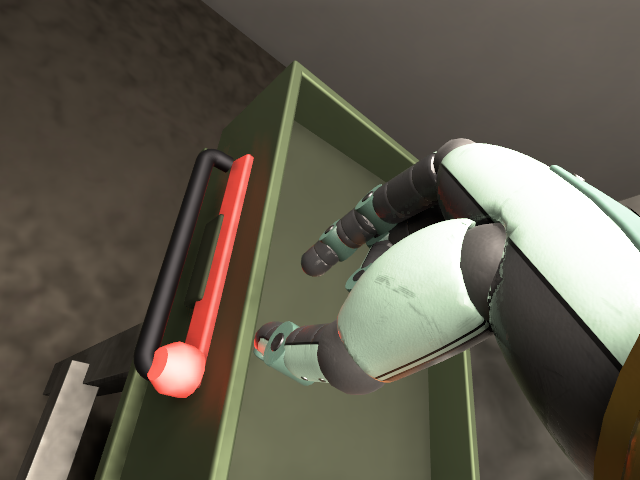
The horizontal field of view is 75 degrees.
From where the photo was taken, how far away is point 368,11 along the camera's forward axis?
1.402 m

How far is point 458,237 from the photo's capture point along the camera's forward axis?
0.078 meters

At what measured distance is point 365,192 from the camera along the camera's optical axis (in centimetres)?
31.9

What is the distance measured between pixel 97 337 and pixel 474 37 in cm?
146.9

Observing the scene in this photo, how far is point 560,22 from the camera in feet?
4.491

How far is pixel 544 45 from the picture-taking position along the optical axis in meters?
1.443

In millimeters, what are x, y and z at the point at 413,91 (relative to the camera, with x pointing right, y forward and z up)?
(374, 1666, 594)

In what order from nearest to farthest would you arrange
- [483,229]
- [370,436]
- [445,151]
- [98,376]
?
1. [483,229]
2. [445,151]
3. [370,436]
4. [98,376]

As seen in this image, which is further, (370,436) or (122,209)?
(122,209)

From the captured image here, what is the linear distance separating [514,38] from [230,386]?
5.363 feet

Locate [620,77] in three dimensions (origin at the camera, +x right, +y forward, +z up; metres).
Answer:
(1.097, 1.520, 0.593)

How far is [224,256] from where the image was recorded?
207mm

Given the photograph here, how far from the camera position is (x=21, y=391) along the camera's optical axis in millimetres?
776

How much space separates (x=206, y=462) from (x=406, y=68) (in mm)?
1644

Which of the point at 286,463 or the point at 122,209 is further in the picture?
the point at 122,209

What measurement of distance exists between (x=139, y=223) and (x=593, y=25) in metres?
1.536

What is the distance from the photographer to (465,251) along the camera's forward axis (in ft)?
0.252

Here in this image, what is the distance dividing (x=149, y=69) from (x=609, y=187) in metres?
2.101

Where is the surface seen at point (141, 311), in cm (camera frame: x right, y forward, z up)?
(-41.5, 96.7, -16.6)

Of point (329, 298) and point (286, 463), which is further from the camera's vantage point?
point (329, 298)

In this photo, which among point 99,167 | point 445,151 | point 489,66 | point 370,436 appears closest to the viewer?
point 445,151

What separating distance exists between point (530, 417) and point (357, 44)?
1474 millimetres

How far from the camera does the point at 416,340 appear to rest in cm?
8.1
